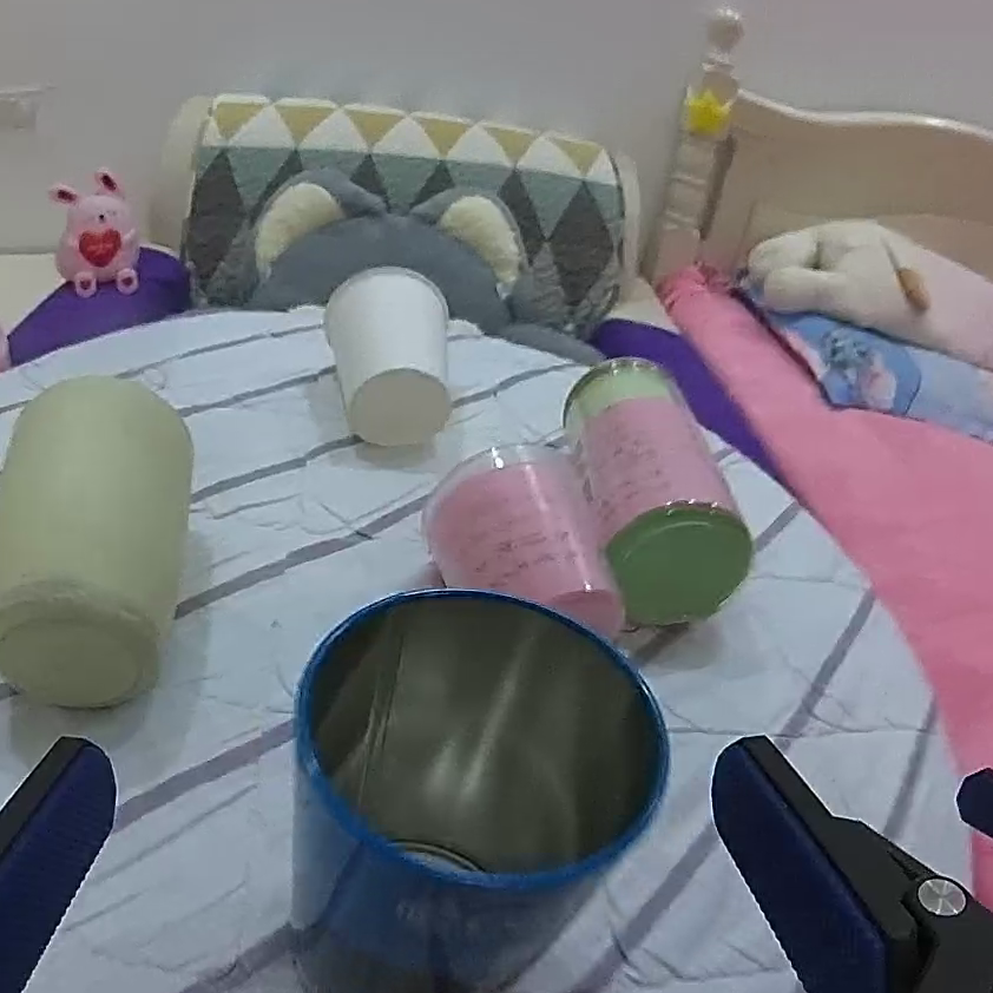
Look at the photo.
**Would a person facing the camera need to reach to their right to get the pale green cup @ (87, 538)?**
Yes.

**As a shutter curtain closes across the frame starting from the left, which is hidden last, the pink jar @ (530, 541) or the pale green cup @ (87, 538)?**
The pink jar.

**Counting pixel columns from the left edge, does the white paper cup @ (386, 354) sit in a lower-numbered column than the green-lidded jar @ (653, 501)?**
Yes.

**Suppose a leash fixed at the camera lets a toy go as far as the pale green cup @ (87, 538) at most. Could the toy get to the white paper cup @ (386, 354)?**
No.

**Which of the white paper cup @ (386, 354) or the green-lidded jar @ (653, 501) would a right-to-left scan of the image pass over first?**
The green-lidded jar.

